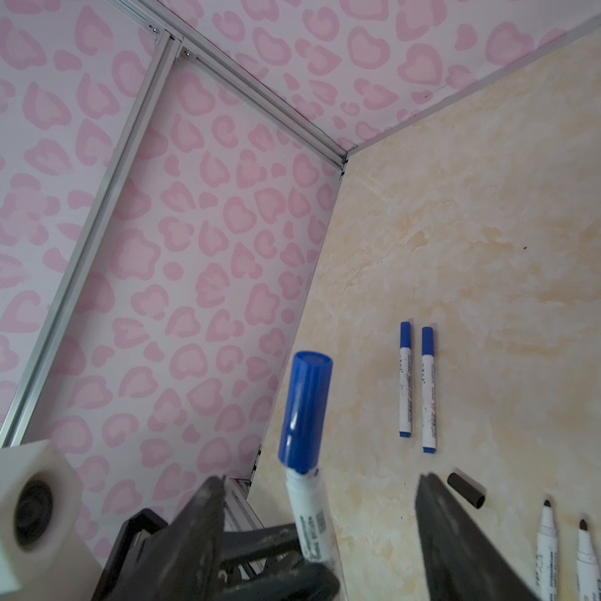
how long is the blue pen cap at 302,426 actually, not in the image
Use metres. No need to be exact. -> 0.04 m
Could you estimate how far the blue pen cap at 302,426 is from the camera, in metres? No need to be exact. -> 0.11 m
What distance separates the white pen at 546,556 from the camera, in metres? No need to be exact. -> 0.26 m
